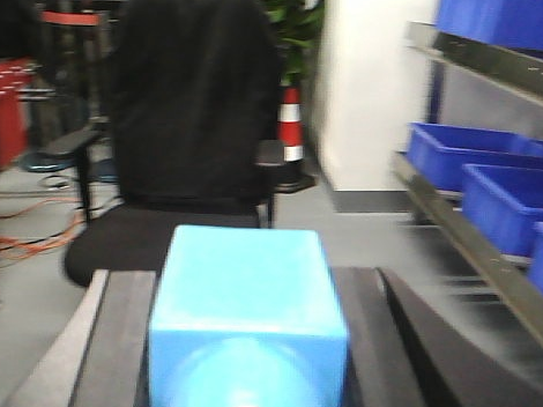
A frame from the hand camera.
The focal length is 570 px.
i need the depth for the light blue plastic block @ <246, 296>
Roughly 9.1 centimeters
Please estimate how far the light blue plastic block @ <246, 296> lies from pixel <505, 117>.
Roughly 257.3 centimeters
Pixel <114, 219> or pixel <49, 374>: which one is farther away from the camera?
Pixel <114, 219>
Pixel <507, 130> is how far from pixel <120, 385>?
Roughly 260.5 centimeters
Where along the depth axis is pixel <507, 130>, counting from the camera?
Roughly 245.9 centimeters
